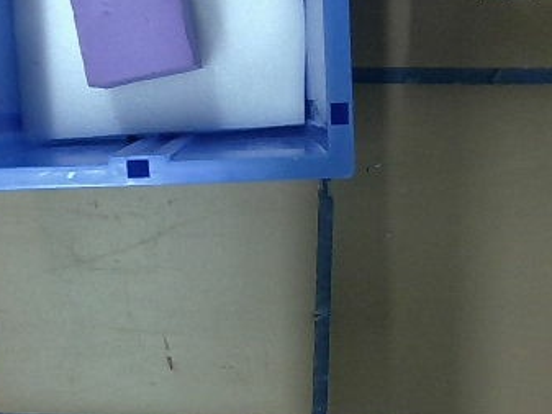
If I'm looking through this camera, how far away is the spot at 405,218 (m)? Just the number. 0.516
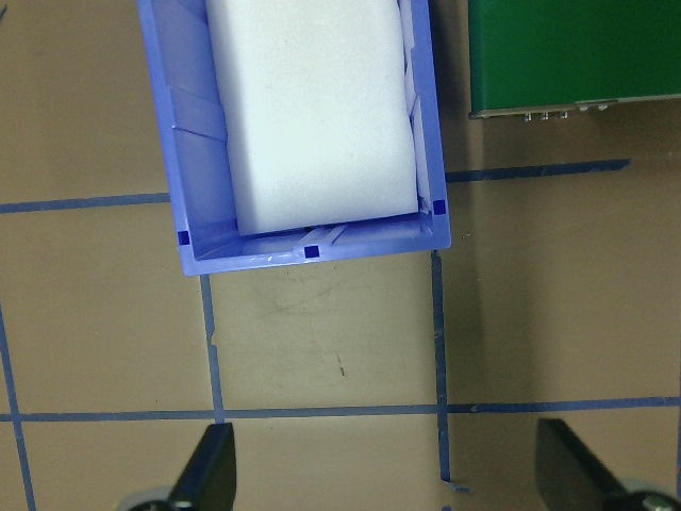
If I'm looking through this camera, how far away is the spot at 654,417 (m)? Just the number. 0.510
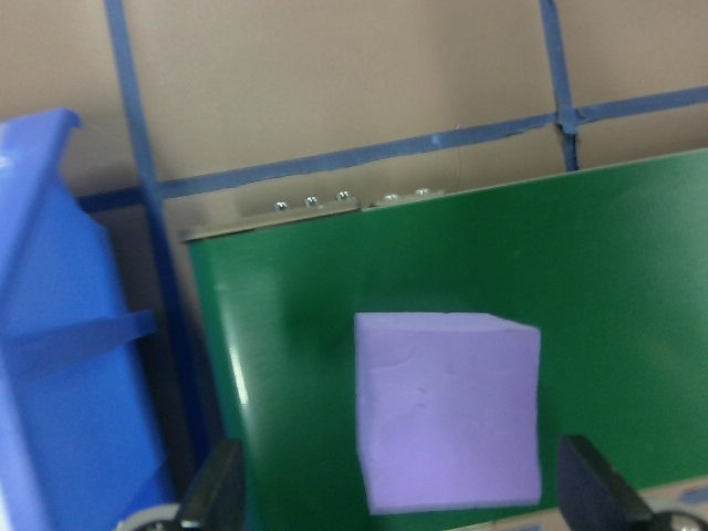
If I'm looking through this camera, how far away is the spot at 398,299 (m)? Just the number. 0.235
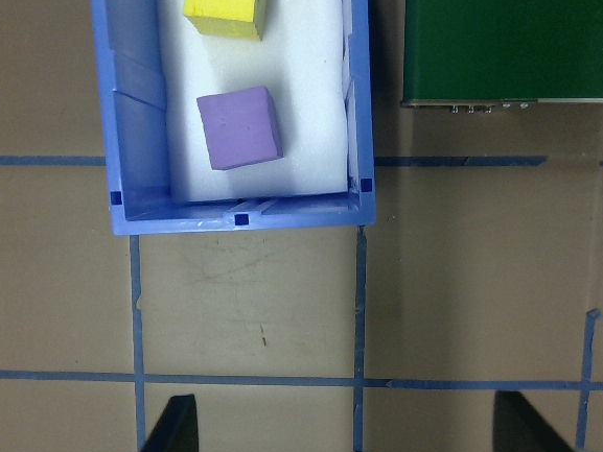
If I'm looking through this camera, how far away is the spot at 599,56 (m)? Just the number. 0.414
